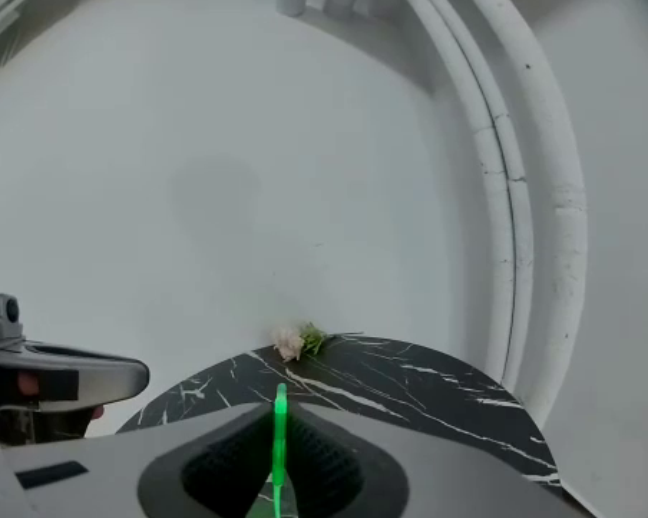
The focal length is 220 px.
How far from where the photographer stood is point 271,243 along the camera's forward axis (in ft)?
2.284

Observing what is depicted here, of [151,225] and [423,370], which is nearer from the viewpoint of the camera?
[423,370]

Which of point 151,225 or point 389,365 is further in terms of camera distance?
point 151,225

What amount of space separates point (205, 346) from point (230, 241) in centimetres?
37.2

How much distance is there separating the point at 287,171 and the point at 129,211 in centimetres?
55.0

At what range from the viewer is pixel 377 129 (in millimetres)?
817

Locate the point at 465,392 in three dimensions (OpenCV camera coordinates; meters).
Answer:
(0.284, 0.240, 0.347)

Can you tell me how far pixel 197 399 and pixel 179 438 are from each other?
532 millimetres

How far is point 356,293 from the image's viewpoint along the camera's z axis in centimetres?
78.7

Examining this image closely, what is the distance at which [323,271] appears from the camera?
2.457ft

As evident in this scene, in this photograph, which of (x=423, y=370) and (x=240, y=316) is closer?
(x=423, y=370)

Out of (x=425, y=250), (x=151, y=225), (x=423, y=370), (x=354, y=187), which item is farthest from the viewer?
(x=425, y=250)

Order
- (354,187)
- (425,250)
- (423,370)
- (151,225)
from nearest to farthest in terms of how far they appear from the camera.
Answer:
(423,370) → (151,225) → (354,187) → (425,250)

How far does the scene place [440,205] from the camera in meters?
0.906

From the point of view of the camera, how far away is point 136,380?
0.097 meters

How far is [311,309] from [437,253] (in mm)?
580

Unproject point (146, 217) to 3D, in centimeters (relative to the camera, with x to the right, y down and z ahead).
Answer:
(-56.5, -15.9, 56.9)

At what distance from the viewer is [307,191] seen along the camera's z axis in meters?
0.731

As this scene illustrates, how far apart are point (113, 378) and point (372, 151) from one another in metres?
0.921

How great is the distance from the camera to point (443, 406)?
325 mm

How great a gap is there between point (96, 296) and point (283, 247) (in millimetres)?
703

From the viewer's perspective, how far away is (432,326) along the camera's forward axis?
0.903 metres

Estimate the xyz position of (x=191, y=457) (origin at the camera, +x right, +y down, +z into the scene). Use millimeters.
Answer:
(-36, 57, 39)
